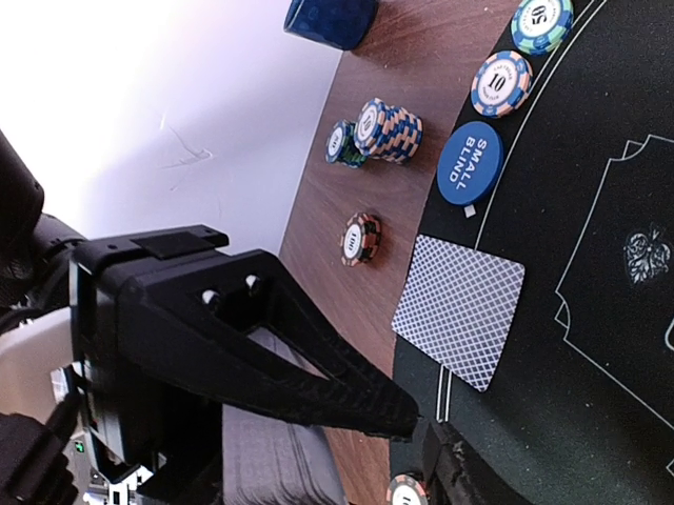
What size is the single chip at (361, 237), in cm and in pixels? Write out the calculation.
Actual span ~ 3.9 cm
Edge pixels: (356, 264), (366, 213)
Span in pixels = sqrt((366 - 356)**2 + (264 - 213)**2) = 52 px
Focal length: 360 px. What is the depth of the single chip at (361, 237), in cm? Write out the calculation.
Distance = focal length * actual span / span in pixels = 360 * 3.9 / 52 = 27.0 cm
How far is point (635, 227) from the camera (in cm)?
9.9
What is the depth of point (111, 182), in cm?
45.9
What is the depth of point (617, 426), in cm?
8.9
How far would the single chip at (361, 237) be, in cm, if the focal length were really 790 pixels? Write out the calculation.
Distance = focal length * actual span / span in pixels = 790 * 3.9 / 52 = 59.2 cm
